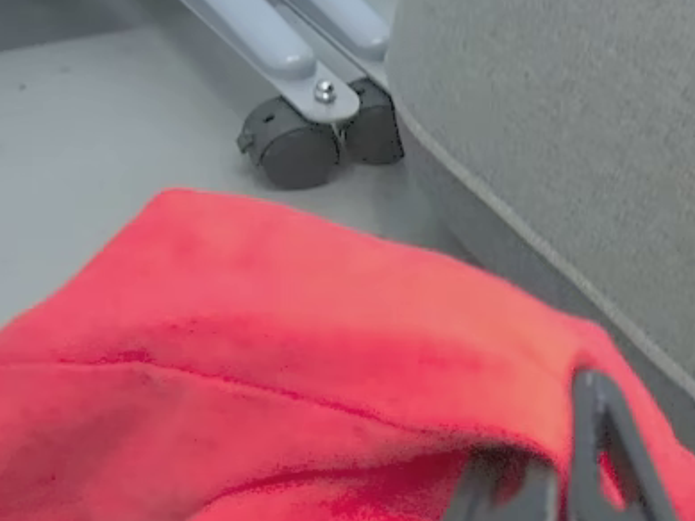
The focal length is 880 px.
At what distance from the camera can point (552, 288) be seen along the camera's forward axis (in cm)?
43.4

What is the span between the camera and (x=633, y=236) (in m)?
0.380

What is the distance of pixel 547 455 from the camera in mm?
81

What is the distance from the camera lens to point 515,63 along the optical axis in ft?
1.356

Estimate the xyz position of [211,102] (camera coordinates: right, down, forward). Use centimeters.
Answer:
(-9.1, -11.1, 66.6)

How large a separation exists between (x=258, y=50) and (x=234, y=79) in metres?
0.090

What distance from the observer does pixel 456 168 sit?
1.542 ft

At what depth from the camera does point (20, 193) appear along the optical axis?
57.9cm

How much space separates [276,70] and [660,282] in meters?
0.318

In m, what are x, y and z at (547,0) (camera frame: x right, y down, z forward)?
(0.089, -0.115, 0.387)

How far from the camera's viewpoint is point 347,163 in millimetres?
625

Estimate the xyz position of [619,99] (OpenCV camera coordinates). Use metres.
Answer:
(0.116, -0.070, 0.367)

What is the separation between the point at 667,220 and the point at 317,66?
310mm

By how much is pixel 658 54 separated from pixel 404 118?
181 millimetres

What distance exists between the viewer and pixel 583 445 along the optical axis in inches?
3.20

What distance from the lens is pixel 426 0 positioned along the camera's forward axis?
1.503ft
